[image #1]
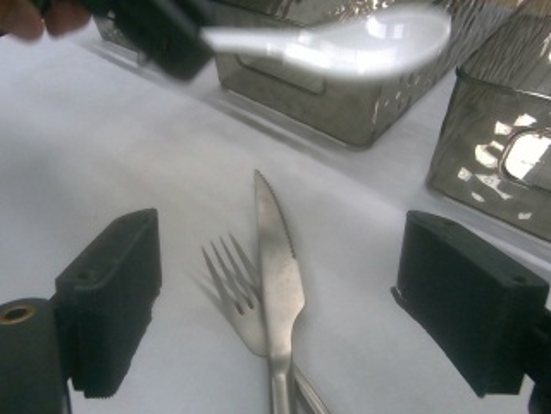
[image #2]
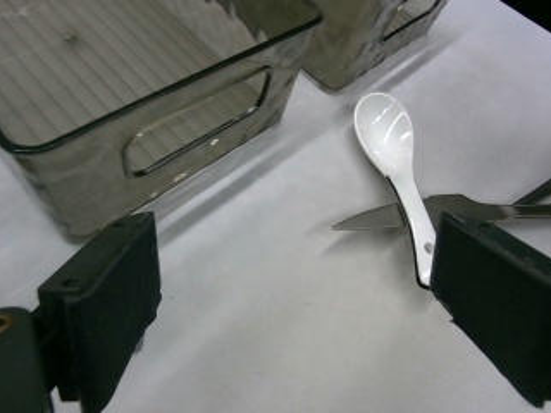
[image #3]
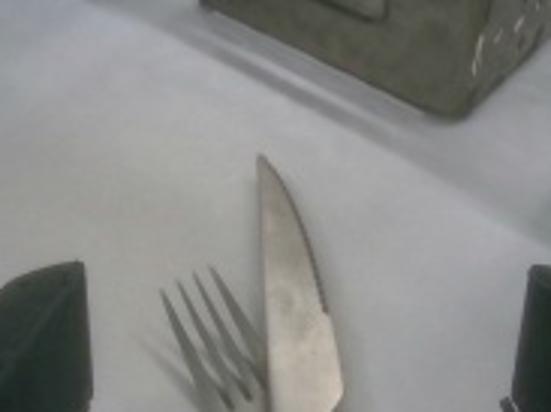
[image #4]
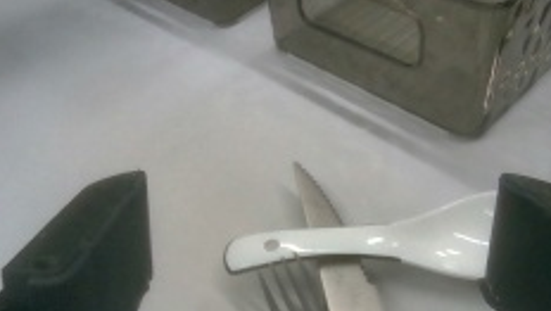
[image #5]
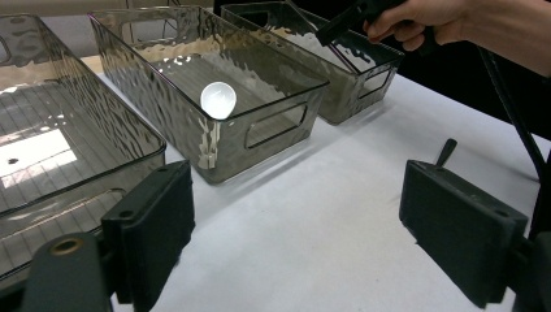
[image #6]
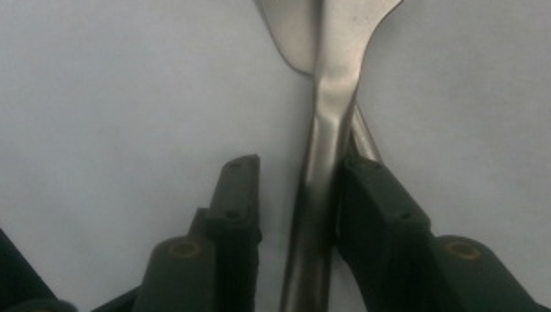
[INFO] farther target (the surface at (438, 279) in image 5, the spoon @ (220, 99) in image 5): The spoon @ (220, 99) in image 5
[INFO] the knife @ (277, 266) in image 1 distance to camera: 19.2 centimeters
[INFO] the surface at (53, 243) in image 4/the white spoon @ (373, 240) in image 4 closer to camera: The surface at (53, 243) in image 4
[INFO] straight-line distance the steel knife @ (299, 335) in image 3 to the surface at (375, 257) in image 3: 4.5 centimeters
